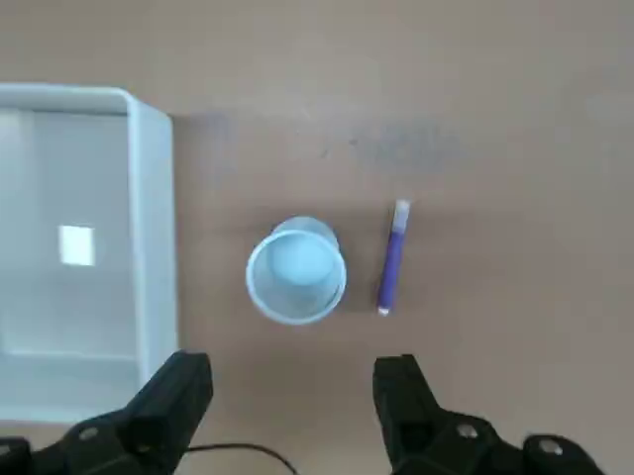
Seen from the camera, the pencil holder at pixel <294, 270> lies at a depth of 44.4 centimeters.
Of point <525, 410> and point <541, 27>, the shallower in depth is point <541, 27>.
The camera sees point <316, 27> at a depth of 39.4 centimeters.
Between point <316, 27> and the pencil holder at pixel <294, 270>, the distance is 26.2 centimeters.
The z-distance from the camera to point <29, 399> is 40.7 centimeters.
